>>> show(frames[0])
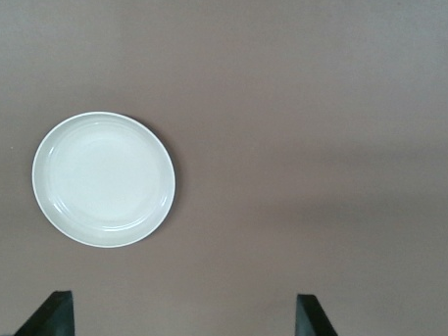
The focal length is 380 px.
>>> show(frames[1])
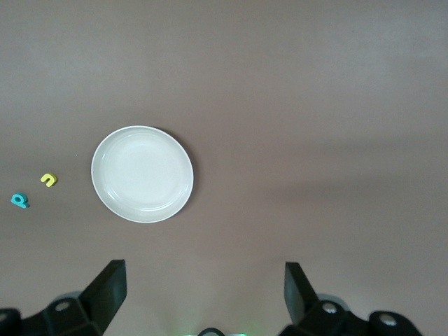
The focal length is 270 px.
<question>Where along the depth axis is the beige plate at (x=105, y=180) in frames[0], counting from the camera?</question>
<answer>~21.5 inches</answer>
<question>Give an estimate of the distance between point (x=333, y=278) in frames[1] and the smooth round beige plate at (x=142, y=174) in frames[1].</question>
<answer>~19.2 inches</answer>
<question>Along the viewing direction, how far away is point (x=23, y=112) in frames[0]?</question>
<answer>~20.5 inches</answer>
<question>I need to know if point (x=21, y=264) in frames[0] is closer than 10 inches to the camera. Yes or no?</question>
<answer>No</answer>
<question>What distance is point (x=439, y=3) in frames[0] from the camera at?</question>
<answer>~20.3 inches</answer>
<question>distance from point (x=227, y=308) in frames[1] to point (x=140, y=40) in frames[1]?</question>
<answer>~24.0 inches</answer>
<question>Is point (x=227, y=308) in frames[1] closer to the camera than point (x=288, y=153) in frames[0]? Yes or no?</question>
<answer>No</answer>
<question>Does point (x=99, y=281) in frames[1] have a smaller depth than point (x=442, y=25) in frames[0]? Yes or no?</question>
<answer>Yes</answer>
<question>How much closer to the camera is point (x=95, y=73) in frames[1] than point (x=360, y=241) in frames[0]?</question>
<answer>4.0 inches</answer>
